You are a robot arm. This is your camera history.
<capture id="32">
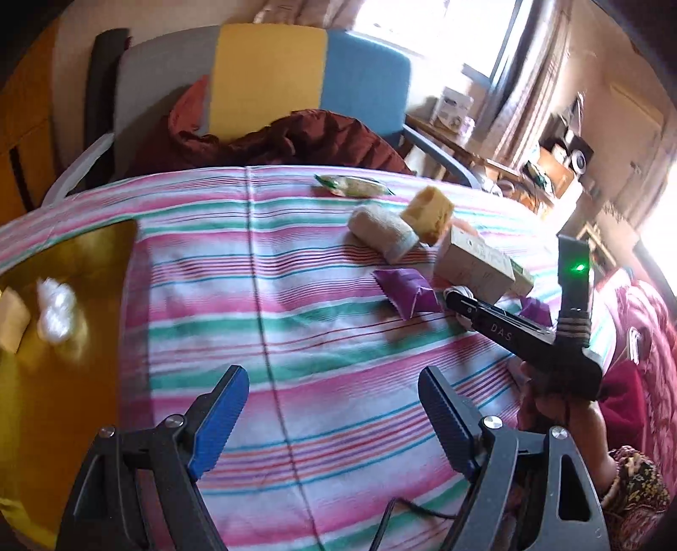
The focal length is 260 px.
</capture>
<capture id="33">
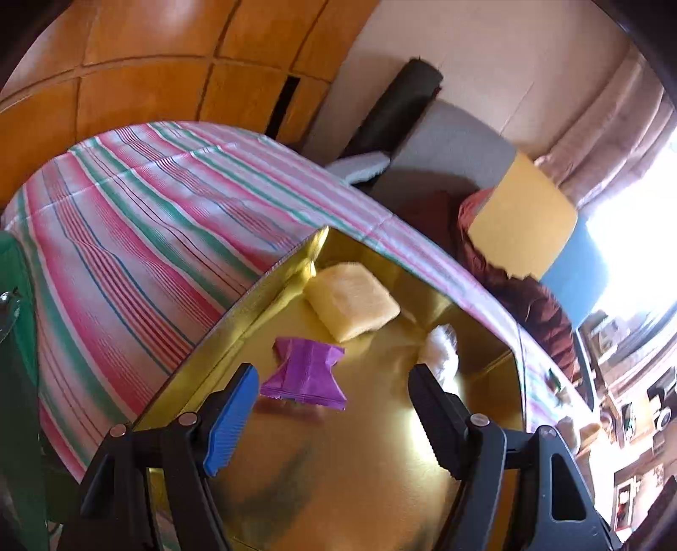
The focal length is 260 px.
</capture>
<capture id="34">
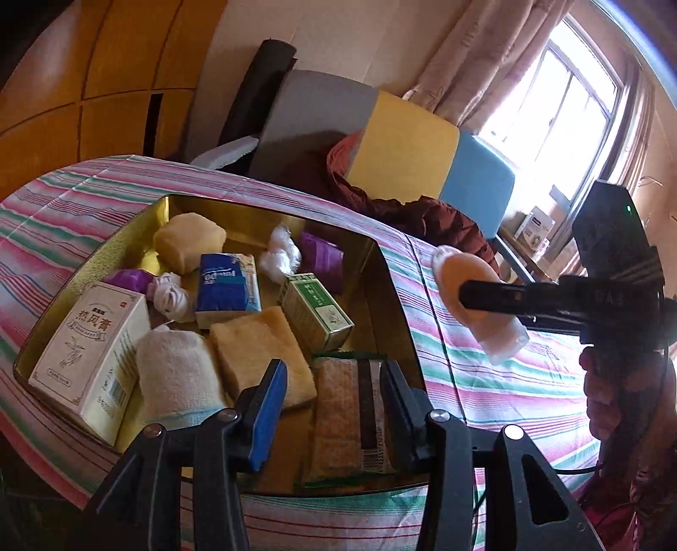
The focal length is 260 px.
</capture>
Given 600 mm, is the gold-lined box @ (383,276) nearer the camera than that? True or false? True.
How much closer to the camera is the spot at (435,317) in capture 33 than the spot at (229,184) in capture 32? 51 mm.
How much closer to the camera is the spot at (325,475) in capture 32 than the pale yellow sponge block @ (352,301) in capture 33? 72 mm.
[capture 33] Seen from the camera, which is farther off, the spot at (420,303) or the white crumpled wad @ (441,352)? The spot at (420,303).
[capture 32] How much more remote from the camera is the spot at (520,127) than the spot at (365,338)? 872 mm.
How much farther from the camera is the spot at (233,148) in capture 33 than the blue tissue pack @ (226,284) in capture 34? 208 mm.
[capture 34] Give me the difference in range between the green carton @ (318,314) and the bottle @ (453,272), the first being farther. 53 mm.
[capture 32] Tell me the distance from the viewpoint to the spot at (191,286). 215 mm.
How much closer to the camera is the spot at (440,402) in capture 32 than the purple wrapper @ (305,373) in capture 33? 77 mm.
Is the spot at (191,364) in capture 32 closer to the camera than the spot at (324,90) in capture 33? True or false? True.
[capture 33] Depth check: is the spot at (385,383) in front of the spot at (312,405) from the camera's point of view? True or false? False.
